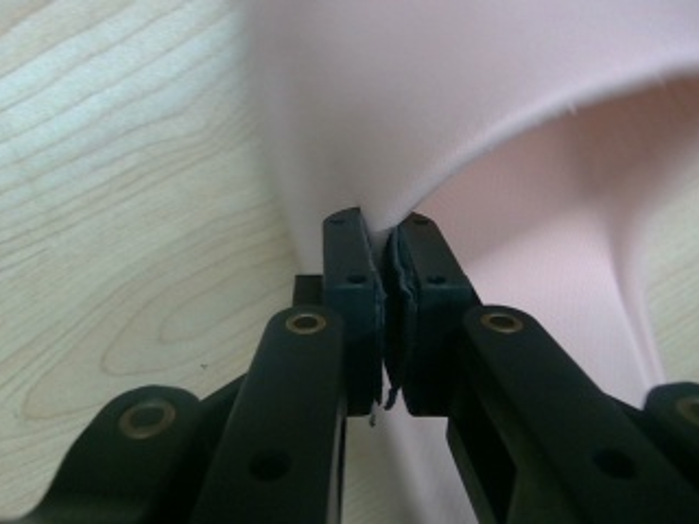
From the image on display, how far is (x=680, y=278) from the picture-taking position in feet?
0.581

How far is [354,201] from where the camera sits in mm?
128

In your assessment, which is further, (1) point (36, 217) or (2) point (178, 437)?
(1) point (36, 217)

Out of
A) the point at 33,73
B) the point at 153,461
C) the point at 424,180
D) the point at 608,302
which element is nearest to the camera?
the point at 153,461

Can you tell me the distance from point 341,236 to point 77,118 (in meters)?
0.111

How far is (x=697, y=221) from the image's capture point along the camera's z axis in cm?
17.7

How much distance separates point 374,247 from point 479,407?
51 millimetres

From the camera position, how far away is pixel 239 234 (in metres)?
0.161

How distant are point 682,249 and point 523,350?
146 mm

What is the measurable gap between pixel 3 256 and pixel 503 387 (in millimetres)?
164

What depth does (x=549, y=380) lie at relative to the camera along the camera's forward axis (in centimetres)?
6.4

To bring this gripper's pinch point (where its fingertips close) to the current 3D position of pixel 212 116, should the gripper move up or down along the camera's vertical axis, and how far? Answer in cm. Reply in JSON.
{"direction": "up", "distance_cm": 5.7}

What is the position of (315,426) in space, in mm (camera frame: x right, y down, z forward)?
(-4, 20, 58)

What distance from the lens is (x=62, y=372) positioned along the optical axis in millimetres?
157

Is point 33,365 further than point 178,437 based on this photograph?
Yes

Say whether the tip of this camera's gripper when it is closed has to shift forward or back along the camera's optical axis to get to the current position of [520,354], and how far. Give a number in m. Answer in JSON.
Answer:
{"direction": "back", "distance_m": 0.044}

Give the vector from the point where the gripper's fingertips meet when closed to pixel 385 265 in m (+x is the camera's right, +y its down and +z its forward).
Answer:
(0.000, -0.007, -0.008)

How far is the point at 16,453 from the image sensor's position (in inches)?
6.16

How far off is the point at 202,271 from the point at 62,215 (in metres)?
0.049

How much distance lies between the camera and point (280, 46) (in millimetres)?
157

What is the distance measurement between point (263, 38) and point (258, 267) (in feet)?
0.255

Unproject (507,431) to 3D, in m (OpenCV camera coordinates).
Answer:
(0.021, 0.022, 0.062)

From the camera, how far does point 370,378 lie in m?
0.086

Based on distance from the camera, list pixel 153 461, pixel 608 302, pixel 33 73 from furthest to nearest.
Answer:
pixel 608 302 > pixel 33 73 > pixel 153 461

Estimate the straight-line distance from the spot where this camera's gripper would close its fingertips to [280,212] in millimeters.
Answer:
63

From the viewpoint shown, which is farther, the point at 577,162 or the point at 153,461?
the point at 577,162

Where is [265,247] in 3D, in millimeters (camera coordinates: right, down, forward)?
(-29, -5, 162)
